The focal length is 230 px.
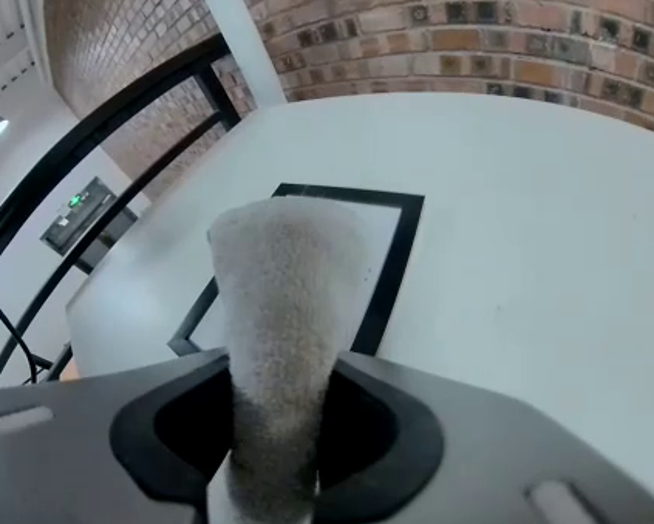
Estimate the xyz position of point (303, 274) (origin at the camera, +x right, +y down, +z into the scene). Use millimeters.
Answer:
(-8, 5, 84)

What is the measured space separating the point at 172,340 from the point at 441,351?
220mm

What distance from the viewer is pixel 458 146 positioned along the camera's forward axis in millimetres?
230

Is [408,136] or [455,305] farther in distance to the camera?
[408,136]

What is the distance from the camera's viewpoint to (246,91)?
0.76m

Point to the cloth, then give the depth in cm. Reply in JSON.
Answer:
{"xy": [279, 325], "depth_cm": 7.7}

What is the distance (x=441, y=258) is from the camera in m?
0.17

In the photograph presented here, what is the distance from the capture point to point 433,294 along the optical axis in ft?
0.52

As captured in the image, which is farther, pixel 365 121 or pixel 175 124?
pixel 175 124

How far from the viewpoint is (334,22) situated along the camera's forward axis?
43.2cm

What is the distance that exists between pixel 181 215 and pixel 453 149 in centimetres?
37.1

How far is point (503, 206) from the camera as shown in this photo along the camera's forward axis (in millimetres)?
177

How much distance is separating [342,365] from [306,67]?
32.10 inches

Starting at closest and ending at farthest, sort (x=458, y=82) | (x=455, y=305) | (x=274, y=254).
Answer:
(x=274, y=254), (x=455, y=305), (x=458, y=82)

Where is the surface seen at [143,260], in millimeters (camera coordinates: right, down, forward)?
(-258, 4, 269)

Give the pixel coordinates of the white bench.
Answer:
(565, 248)

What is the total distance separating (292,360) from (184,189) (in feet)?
1.30

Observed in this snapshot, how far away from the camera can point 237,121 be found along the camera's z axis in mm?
704

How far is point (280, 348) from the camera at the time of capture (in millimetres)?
75
